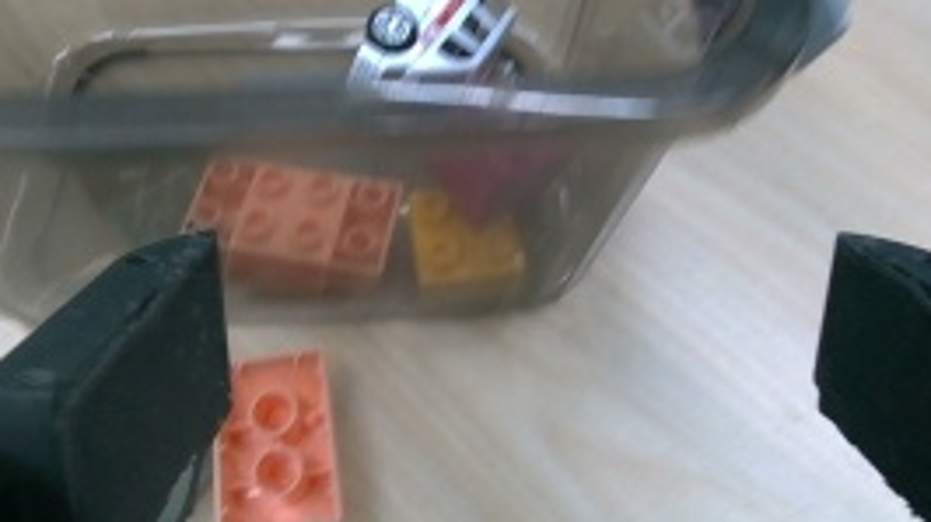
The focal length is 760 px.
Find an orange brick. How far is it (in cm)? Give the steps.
Pixel: (274, 467)
Opposite edges: (214, 455), (335, 443)
Size in pixels = sqrt((335 - 214)^2 + (455 - 443)^2) = 122 px
Real size ≈ 3.3 cm
Distance = focal length * real size / size in pixels = 760 * 3.3 / 122 = 20.6 cm
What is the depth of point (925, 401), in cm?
7.8
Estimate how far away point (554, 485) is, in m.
0.222
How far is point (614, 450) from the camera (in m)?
0.227
